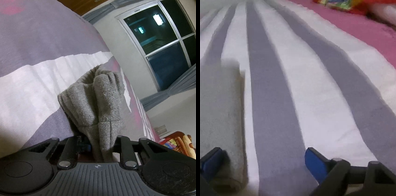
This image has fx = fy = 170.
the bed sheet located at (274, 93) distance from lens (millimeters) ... 215
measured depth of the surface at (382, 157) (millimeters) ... 137
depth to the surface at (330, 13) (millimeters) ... 545
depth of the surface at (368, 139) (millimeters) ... 153
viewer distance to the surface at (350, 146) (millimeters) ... 149
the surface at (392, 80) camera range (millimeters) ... 226
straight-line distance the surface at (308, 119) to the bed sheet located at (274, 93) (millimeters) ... 62
